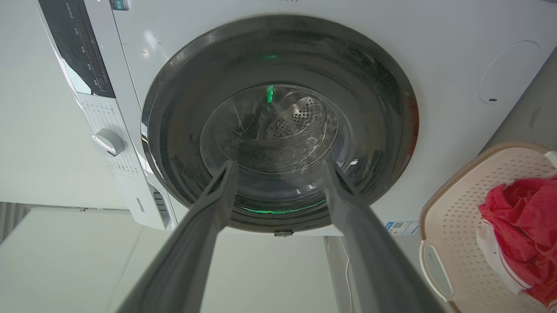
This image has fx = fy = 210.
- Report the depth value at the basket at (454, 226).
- 19.0in
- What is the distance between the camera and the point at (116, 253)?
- 43.4in
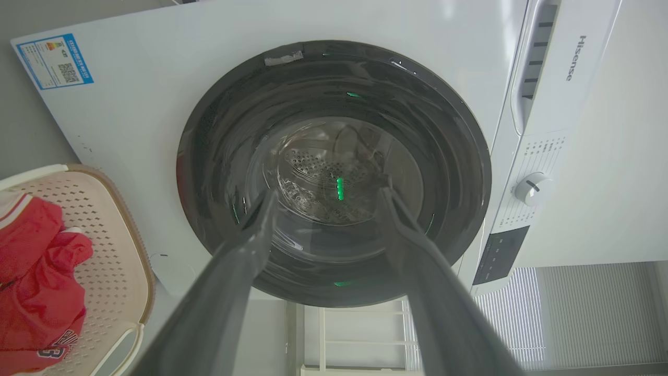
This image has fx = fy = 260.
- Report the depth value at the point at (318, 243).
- 21.5in
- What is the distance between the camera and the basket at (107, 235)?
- 17.1in
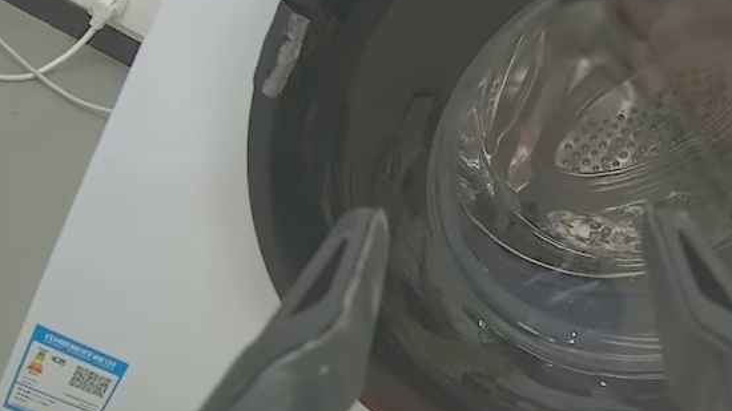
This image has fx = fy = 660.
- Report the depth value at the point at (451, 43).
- 14.2in
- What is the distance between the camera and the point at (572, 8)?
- 14.5in
